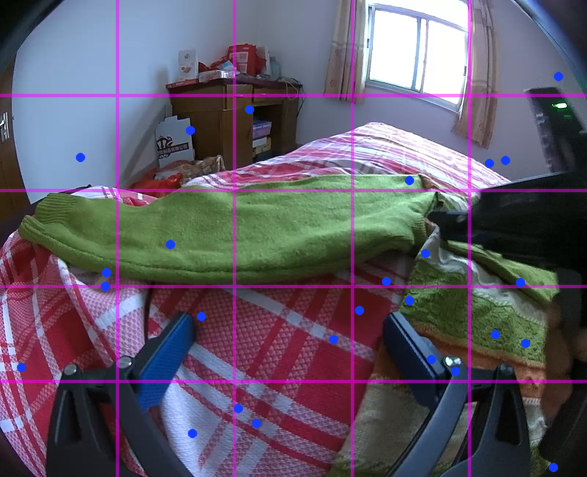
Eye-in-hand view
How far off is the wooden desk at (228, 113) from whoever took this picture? About 1191 mm from the camera.
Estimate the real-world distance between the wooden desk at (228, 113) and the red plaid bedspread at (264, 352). Estimated: 1465 mm.
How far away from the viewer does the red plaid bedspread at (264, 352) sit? I'd estimate 95 mm.
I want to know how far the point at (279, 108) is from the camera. Its depth is about 1697 mm.
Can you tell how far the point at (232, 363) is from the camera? That's 91 mm.
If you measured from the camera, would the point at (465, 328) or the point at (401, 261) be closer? The point at (465, 328), I think.
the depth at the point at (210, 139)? Roughly 1304 mm from the viewpoint.
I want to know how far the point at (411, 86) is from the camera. Approximately 1401 mm.
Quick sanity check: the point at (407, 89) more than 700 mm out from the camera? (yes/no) Yes.
